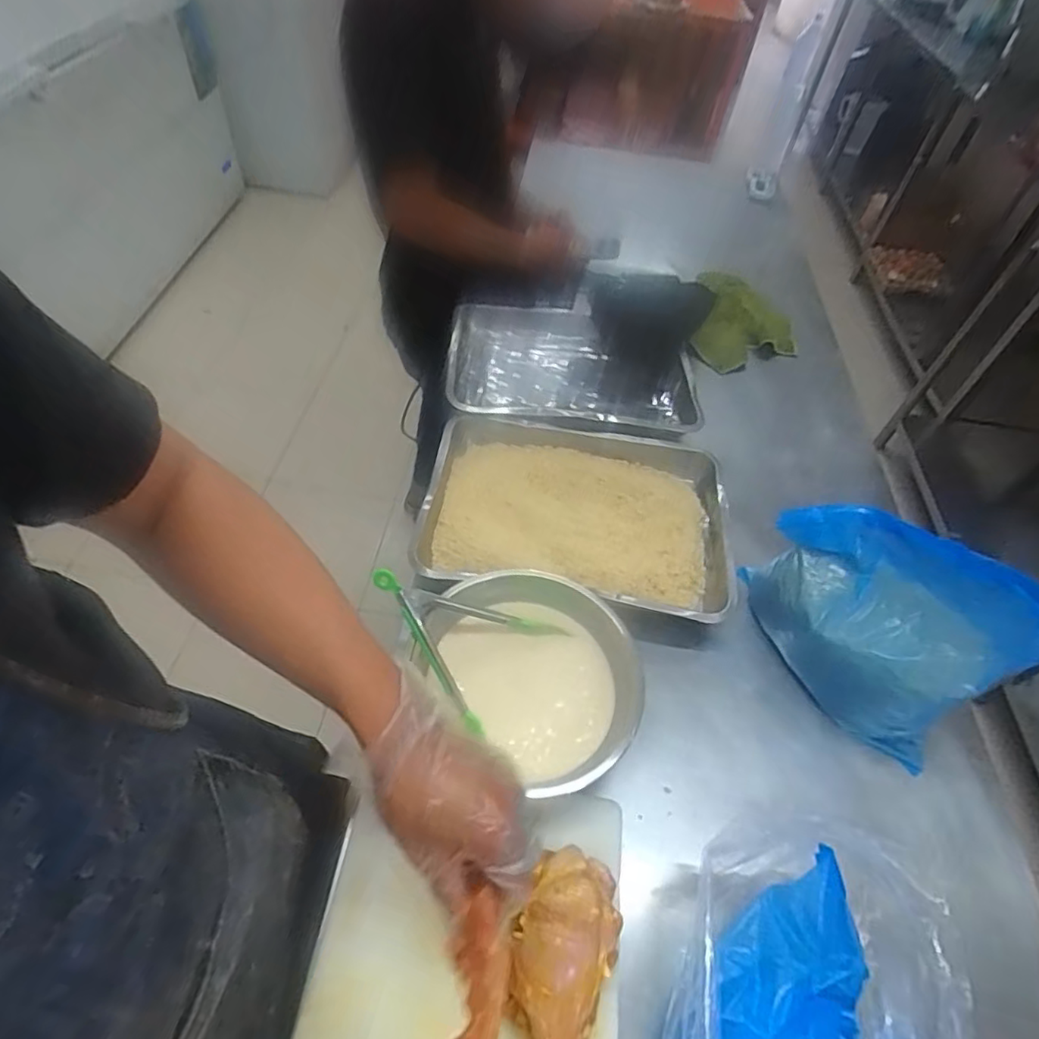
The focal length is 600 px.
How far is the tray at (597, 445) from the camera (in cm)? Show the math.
Edges: (416, 518), (732, 567)
Physical size ≈ 41.4 cm
Size in pixels = √((732 - 416)² + (567 - 518)²) = 320 px
Distance from the camera = focal length × physical size / size in pixels = 600 × 41.4 / 320 = 77.6 cm
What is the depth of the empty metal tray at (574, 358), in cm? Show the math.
Edges: (447, 349), (693, 382)
Physical size ≈ 40.1 cm
Size in pixels = √((693 - 447)² + (382 - 349)²) = 248 px
Distance from the camera = focal length × physical size / size in pixels = 600 × 40.1 / 248 = 97.0 cm
